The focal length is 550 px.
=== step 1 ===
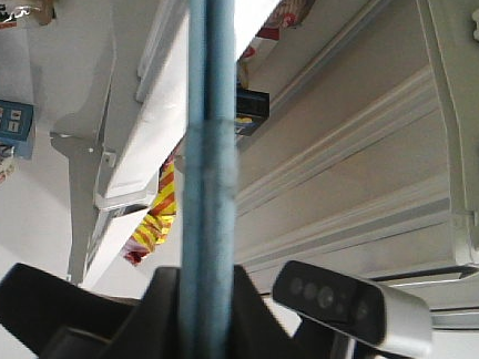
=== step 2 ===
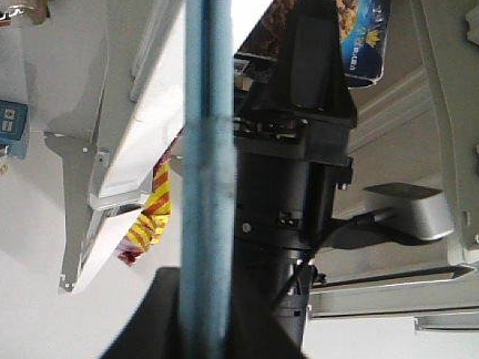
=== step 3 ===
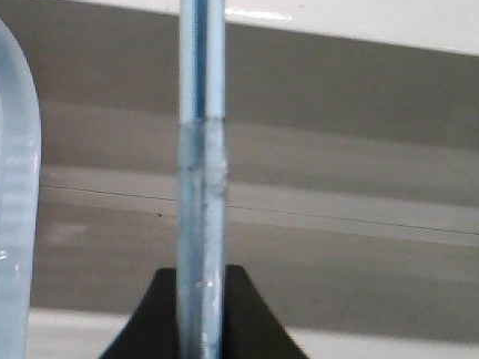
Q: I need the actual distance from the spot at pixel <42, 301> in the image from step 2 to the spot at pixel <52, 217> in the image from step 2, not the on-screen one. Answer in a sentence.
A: The real-world distance between the spot at pixel <42, 301> in the image from step 2 and the spot at pixel <52, 217> in the image from step 2 is approximately 20.9 cm.
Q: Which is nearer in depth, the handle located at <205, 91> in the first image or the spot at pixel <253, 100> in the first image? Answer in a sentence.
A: Comparing the handle located at <205, 91> in the first image with the spot at pixel <253, 100> in the first image, the nearer to the camera is the handle located at <205, 91> in the first image.
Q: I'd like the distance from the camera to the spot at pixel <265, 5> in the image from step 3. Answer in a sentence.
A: The spot at pixel <265, 5> in the image from step 3 is at a depth of 24.8 cm.
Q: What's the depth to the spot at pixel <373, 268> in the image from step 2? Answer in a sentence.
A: The spot at pixel <373, 268> in the image from step 2 is at a depth of 60.9 cm.
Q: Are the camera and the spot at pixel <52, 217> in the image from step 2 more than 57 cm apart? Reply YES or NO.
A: YES
